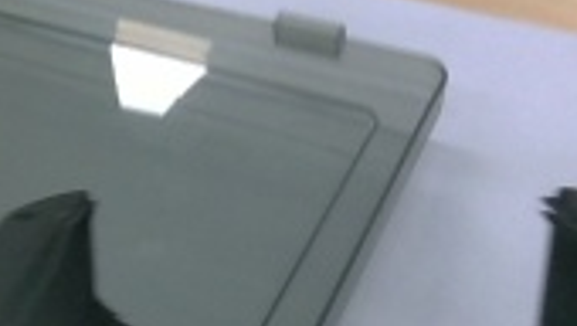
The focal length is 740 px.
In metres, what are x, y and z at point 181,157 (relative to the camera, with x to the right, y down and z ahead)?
(-0.031, -0.001, 0.212)

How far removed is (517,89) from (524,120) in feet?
0.04

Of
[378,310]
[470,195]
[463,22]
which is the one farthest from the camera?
[463,22]

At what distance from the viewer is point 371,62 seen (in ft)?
0.77

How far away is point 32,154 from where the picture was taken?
0.713 ft

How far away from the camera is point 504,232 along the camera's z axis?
18.8 centimetres

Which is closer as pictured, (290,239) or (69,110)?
(290,239)

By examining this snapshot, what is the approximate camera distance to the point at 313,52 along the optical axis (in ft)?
0.79

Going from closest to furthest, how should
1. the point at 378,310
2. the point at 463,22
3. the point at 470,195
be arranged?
1. the point at 378,310
2. the point at 470,195
3. the point at 463,22

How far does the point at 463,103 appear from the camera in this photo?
0.22 m

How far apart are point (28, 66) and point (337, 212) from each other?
121 millimetres

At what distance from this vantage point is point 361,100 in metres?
0.22

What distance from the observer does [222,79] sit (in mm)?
233

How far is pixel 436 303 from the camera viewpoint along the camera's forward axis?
0.576ft

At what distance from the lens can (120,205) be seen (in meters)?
0.20

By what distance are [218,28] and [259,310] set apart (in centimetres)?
11.1

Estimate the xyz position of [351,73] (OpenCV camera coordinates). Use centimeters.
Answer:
(1.9, -2.8, 23.2)

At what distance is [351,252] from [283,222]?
0.066 ft

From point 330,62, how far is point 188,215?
71 mm

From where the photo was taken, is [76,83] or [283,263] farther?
[76,83]

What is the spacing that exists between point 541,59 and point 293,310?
0.374ft

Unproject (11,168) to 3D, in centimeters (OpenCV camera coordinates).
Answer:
(-8.2, 0.2, 21.4)

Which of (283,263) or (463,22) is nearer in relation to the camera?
(283,263)
